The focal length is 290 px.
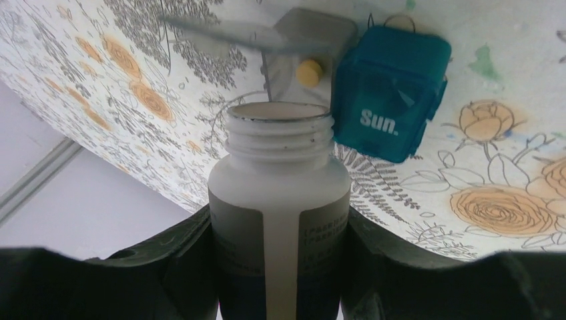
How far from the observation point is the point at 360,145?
105mm

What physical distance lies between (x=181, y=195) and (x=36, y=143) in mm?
375

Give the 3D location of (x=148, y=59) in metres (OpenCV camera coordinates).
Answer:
(-0.085, -0.065, 0.179)

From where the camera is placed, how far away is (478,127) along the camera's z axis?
102 mm

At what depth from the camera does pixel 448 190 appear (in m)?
0.137

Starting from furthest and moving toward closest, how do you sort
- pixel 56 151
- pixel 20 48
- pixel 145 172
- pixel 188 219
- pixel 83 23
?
pixel 56 151, pixel 145 172, pixel 20 48, pixel 83 23, pixel 188 219

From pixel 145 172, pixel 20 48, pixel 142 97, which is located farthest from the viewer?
pixel 145 172

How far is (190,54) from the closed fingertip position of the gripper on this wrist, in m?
0.091

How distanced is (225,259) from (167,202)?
2.004ft

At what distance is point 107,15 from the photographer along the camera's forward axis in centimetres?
16.2

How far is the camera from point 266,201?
0.081 m

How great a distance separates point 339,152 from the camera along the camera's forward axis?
15.7 cm

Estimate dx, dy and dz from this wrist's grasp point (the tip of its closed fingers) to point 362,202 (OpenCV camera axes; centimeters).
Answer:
(5.3, 0.7, 3.9)

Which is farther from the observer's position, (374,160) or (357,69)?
(374,160)

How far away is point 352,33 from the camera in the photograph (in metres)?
0.097

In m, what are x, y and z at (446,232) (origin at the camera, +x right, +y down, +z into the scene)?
(0.095, 0.041, 0.167)

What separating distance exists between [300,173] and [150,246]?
46 mm

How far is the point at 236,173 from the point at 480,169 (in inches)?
3.93

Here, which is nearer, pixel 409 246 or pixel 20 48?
pixel 409 246

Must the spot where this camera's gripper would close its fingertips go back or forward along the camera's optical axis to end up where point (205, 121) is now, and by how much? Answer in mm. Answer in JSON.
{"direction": "forward", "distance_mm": 57}

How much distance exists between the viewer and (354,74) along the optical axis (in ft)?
0.272

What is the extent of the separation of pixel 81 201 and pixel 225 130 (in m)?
0.591

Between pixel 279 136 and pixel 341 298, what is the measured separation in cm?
7.5

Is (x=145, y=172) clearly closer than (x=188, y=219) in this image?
No

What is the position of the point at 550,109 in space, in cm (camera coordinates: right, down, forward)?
(8.0, -1.6, 8.5)

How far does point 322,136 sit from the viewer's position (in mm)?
85

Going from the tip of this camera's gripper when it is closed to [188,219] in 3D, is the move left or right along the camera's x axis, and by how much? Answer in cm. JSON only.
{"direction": "left", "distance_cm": 3.3}
